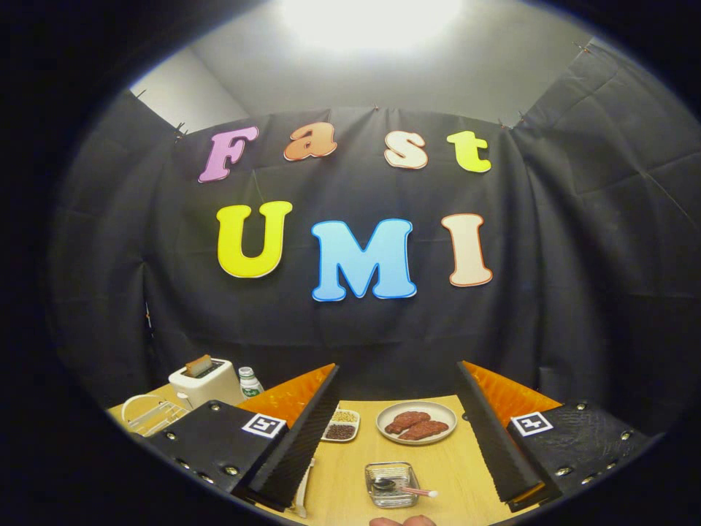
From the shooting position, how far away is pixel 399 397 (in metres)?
0.743

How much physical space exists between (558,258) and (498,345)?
0.460 m

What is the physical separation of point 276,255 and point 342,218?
0.923ft

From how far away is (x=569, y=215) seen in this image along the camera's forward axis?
59.9 centimetres

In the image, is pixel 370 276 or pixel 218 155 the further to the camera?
pixel 218 155

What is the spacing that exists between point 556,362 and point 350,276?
87.5 centimetres

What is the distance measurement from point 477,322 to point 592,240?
0.566 m

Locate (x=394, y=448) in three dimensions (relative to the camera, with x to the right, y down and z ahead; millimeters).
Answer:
(66, 478, 373)

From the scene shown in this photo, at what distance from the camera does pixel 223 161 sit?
906 mm

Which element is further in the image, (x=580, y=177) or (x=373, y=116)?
(x=373, y=116)

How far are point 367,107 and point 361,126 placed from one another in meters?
0.168

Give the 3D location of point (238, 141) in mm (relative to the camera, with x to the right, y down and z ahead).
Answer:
(-582, -661, 920)

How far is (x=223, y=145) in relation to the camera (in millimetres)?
922

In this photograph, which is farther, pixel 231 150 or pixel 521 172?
pixel 231 150

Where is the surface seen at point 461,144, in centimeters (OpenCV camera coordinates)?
(45.5, -62.1, 86.1)

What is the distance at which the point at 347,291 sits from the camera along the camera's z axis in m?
0.808

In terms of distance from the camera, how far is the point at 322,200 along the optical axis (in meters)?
0.857

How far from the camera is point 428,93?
928 mm

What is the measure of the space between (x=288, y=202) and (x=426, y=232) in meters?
0.528

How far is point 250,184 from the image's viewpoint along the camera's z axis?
2.894 ft

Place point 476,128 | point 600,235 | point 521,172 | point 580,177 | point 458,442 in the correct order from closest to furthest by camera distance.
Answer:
point 458,442 → point 600,235 → point 580,177 → point 521,172 → point 476,128

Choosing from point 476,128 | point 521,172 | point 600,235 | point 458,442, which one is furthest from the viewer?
point 476,128

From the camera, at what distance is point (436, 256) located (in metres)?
0.805
